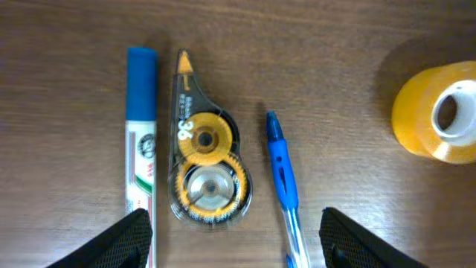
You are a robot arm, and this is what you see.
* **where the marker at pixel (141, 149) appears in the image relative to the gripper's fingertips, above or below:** Above
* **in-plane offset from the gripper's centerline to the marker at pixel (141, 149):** Left 5 cm; up 1 cm
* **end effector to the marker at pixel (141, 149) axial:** 4 cm
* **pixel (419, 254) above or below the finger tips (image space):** Below
